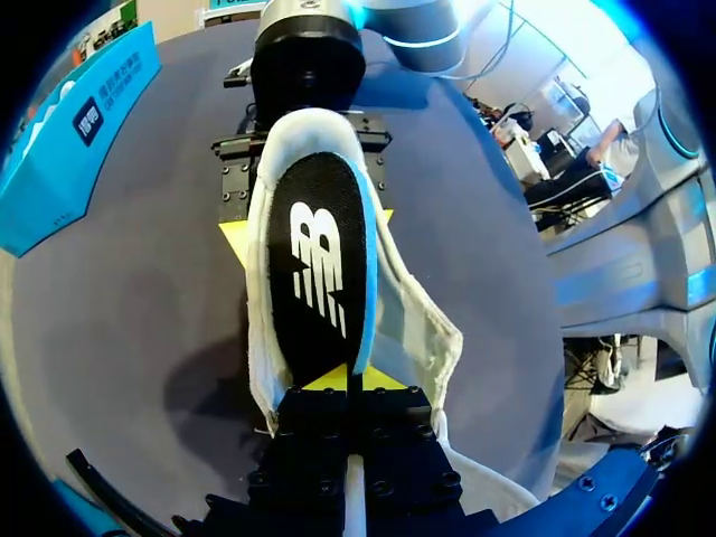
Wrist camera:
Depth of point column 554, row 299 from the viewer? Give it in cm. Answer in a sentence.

Point column 554, row 299 appears at a camera distance of 27.6 cm.

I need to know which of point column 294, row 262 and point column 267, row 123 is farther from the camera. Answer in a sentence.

As for point column 294, row 262 and point column 267, row 123, the farther away is point column 267, row 123.

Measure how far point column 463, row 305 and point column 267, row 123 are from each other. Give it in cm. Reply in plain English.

Straight-line distance, point column 463, row 305 to point column 267, row 123: 23.7 cm.

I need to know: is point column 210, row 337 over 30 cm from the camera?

No

